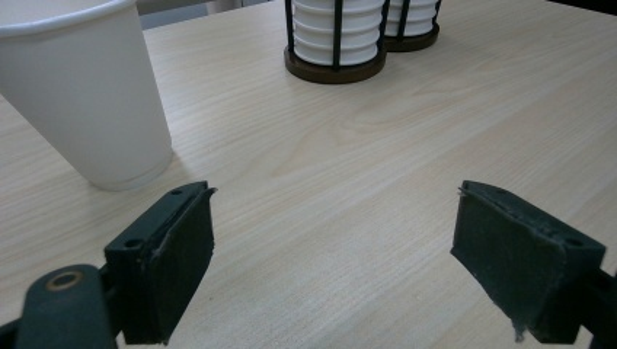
### Taking depth into account, what's the distance between pixel (15, 143) and the single upright white cup at (82, 95) (centimetres)? Format: JSON
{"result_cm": 14.6}

### Taking depth into account, what's the distance between pixel (175, 127) and pixel (99, 25) (centimetres)? Format: JSON
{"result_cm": 11.8}

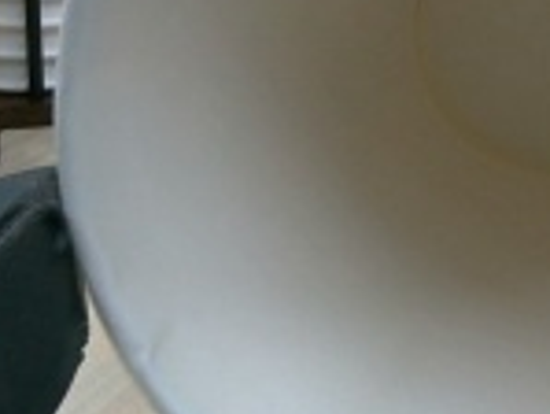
### Taking depth into account, what's the distance between pixel (190, 271) and pixel (127, 182) (centimetres)? Format: JSON
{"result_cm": 1.4}

### Taking depth into account, what's the distance between pixel (234, 308) and pixel (481, 142) (centimetres)? Format: JSON
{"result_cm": 5.7}

